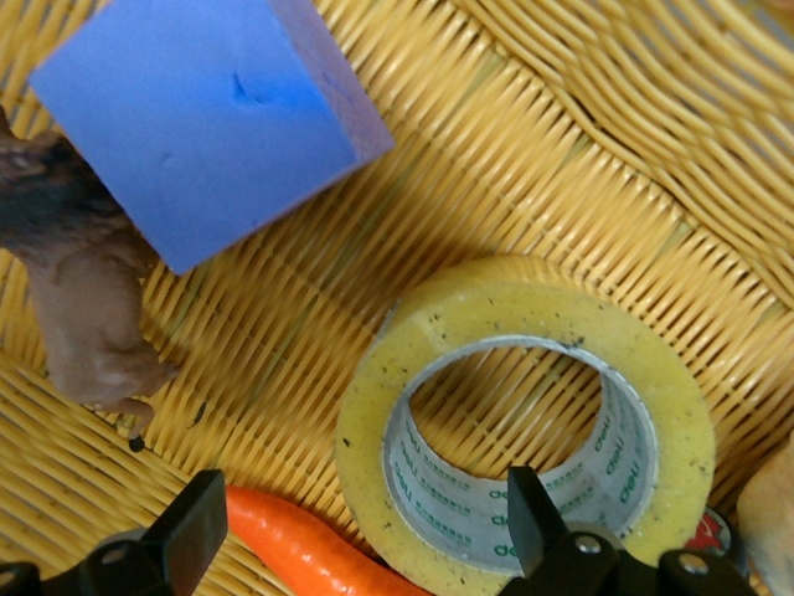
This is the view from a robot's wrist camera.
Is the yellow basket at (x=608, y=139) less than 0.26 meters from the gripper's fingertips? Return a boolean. True
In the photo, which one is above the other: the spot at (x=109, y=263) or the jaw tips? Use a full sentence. In the photo, the spot at (x=109, y=263) is above the jaw tips.
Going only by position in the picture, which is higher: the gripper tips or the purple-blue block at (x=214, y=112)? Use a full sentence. In the picture, the purple-blue block at (x=214, y=112) appears higher than the gripper tips.
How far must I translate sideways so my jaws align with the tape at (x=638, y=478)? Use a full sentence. Centering the tool tip on the tape at (x=638, y=478) calls for a sideways translation of 0.080 meters to the right.
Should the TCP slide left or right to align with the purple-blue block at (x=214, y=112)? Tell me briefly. The purple-blue block at (x=214, y=112) lies to the gripper's left.
